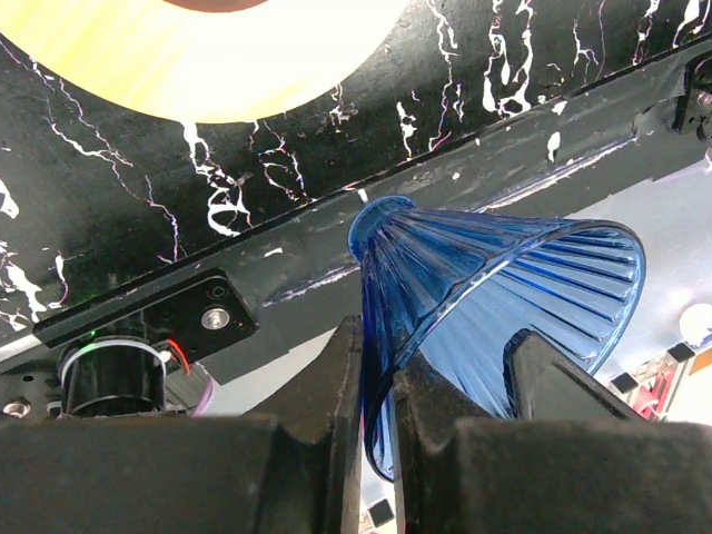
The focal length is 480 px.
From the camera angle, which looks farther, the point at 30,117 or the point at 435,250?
the point at 30,117

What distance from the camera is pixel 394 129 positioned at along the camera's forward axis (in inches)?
12.87

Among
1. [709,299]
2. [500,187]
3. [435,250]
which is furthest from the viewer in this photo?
[709,299]

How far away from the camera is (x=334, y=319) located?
417 mm

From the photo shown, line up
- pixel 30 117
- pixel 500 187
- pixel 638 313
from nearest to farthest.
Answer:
1. pixel 30 117
2. pixel 500 187
3. pixel 638 313

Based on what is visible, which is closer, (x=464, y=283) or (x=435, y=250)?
(x=464, y=283)

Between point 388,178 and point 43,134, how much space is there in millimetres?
208

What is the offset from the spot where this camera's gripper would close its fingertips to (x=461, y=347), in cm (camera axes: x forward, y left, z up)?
(1.7, -3.0, -0.9)

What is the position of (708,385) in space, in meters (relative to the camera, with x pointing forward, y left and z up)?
(1.916, -1.485, -0.500)

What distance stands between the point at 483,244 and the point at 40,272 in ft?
0.966

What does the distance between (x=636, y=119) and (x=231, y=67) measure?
39.0 cm

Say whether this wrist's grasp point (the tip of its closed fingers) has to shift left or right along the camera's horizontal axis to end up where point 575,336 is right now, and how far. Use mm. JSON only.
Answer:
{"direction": "right", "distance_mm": 67}

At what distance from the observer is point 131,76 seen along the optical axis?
128 millimetres

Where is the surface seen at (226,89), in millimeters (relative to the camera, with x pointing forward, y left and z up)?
(137, 36, 50)

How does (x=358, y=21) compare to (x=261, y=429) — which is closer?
(x=261, y=429)

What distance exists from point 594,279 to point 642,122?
33.9 centimetres

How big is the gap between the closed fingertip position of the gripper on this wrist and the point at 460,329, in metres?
0.037

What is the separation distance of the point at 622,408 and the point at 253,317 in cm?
29.1

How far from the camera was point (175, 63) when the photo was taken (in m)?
0.129

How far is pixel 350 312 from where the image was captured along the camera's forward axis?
1.370 feet

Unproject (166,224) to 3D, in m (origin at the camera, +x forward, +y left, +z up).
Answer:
(0.313, 0.120, 0.027)

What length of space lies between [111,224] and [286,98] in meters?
0.203

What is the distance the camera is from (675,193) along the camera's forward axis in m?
0.480

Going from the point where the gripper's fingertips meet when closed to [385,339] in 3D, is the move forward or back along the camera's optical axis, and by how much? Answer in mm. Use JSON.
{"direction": "back", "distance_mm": 38}

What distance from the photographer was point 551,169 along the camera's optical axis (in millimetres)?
401

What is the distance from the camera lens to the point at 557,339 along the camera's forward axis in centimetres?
16.1

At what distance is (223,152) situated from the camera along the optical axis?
11.70 inches
